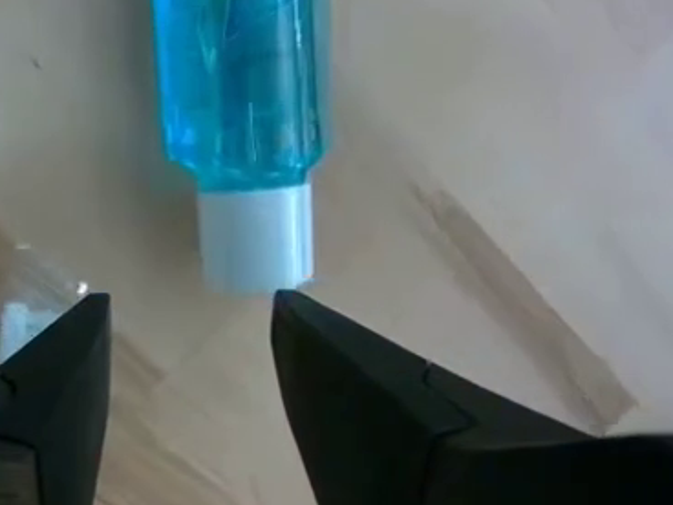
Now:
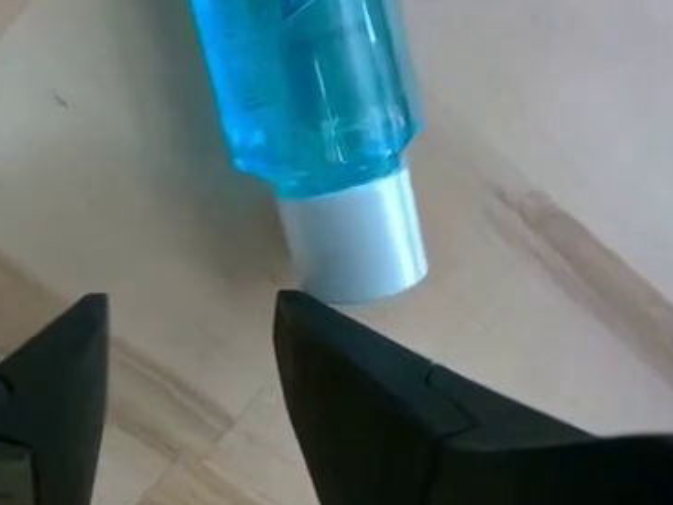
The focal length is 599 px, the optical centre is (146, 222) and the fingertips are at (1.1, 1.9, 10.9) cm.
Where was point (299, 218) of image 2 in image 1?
[212, 212]
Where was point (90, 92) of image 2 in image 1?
[61, 58]
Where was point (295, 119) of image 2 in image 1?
[223, 125]
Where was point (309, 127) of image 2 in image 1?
[235, 133]
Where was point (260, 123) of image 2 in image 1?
[193, 123]
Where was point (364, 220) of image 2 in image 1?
[267, 221]
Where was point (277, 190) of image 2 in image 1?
[198, 184]
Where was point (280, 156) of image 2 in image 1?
[205, 154]
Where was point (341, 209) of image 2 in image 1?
[249, 209]
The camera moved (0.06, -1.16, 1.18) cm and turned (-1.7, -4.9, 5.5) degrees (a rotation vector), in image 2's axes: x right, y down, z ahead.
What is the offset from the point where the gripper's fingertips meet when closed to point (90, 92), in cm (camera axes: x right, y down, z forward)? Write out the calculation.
Match in image 1: (61, 58)
Lens distortion: small
With the camera's turn undone = (61, 58) rotated by (1.7, 4.9, -5.5) degrees = (96, 47)
Disparity in y = 47 − 92 = -45 px
Pixels from centre = 47 − 222 = -175 px
Depth = (focal length × move down − pixels from centre × move ahead) / disparity = (599 × (-1.16) − (-175) × 1.18) / (-45) = (-694.84 − (-206.5)) / (-45) = -488.34 / (-45) = 10.9 cm
Right of the camera = (x − centre x) × depth / focal length = (90 − 146) × 10.9 / 599 = -1.0 cm
Down from the camera = (y − centre y) × depth / focal length = (92 − 222) × 10.9 / 599 = -2.4 cm
Offset = (right, down, depth) − fingertips = (-1.0, -2.4, 10.9) − (1.1, 1.9, 10.9) = (-2.1, -4.3, 0.0) cm
Between the fingers? no
